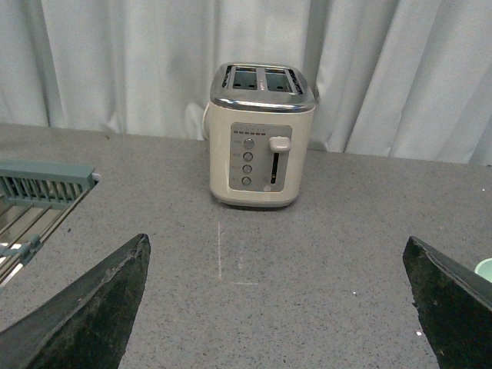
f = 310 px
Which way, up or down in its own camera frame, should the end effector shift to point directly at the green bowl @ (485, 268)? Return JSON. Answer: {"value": "down"}
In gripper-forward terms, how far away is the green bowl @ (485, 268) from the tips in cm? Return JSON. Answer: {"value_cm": 18.6}
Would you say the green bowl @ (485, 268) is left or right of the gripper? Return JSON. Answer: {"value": "right"}
